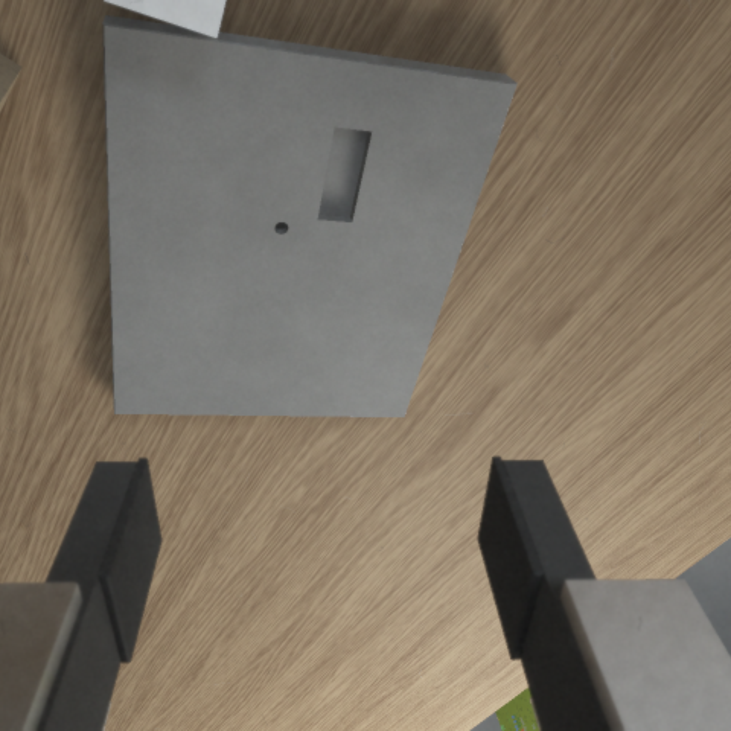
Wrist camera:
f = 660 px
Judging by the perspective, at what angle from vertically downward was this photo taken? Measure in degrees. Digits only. 42
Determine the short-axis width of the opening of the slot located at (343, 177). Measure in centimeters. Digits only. 1.4
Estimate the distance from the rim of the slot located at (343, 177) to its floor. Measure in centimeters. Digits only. 0.5
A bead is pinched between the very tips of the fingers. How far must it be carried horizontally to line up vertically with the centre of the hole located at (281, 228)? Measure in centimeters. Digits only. 1.9
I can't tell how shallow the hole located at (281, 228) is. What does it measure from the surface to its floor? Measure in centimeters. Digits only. 0.4
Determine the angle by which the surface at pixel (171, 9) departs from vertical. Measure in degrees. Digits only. 90
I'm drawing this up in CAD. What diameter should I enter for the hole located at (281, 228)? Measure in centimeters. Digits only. 0.5
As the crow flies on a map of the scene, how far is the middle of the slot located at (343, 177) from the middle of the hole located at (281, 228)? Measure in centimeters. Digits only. 3.1
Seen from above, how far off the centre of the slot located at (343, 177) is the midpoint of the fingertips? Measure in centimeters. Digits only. 3.3
